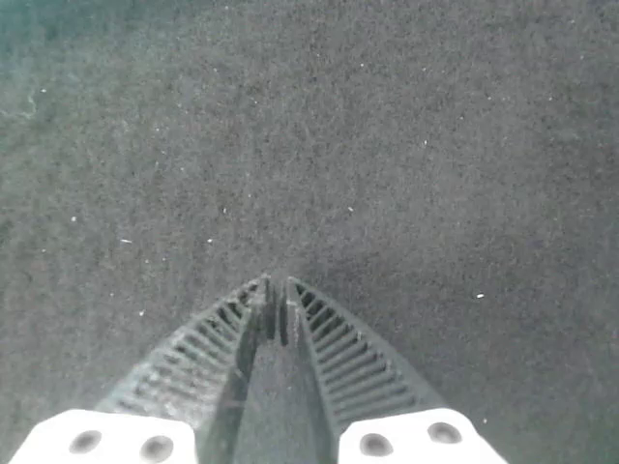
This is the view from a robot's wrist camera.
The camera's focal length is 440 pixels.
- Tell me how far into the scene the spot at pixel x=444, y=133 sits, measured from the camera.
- About 14.0 centimeters.
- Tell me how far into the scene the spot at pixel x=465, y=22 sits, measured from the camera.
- Depth: 14.1 centimeters.
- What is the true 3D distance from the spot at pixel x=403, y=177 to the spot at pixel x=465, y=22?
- Roughly 5.4 centimeters.
